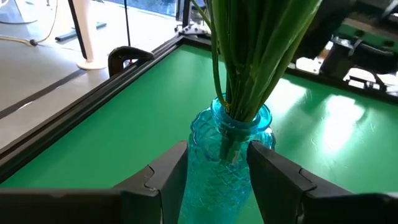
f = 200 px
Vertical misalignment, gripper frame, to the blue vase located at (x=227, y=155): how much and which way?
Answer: 1 millimeter down
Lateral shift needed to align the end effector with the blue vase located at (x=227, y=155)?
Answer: 4 millimeters to the right
